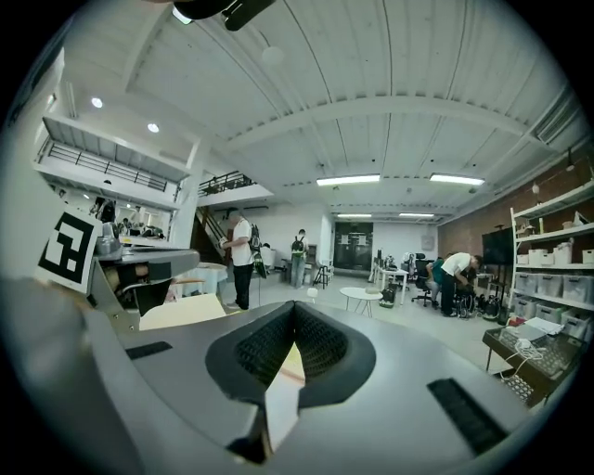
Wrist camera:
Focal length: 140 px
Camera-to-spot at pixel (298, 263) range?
3.97 m
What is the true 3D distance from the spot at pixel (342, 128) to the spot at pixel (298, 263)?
3.36 m
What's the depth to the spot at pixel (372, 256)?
5.39 m
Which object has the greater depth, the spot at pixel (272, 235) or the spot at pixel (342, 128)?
the spot at pixel (272, 235)
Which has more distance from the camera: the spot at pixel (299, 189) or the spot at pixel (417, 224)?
the spot at pixel (417, 224)
